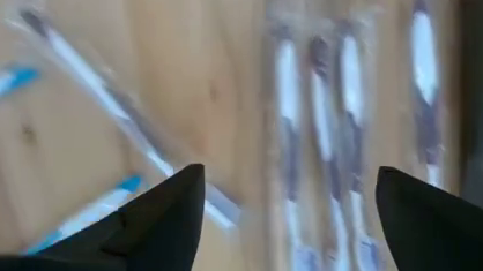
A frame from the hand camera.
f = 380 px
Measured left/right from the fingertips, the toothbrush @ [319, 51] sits 3.2 centimetres to the right.
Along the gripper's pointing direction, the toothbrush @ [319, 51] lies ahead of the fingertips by 15.6 centimetres.
